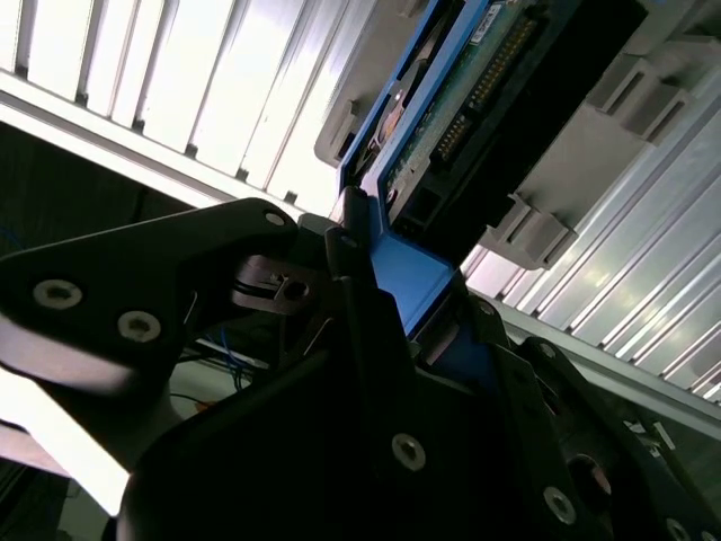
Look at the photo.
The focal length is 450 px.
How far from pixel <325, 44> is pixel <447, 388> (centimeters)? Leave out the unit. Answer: 26.6
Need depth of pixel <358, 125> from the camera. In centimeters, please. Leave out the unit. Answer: 30.7
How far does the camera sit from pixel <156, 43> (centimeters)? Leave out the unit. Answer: 29.3
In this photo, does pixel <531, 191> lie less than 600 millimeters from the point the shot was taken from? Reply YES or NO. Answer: YES.
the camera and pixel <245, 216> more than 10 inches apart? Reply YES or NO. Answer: NO.
